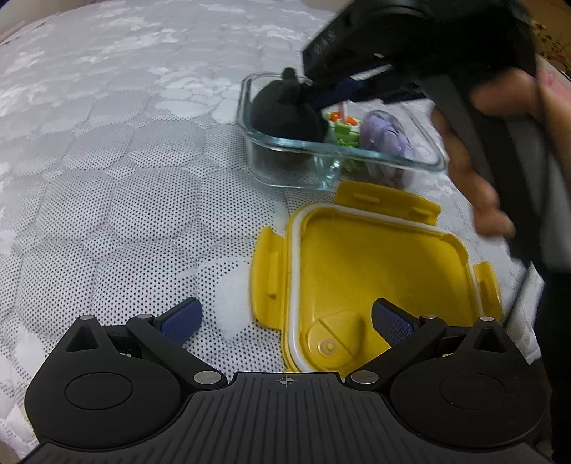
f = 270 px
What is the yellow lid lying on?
A white quilted cover

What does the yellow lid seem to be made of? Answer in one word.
Plastic

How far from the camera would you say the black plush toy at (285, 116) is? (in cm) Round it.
19

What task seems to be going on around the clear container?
Moving items in or out of it

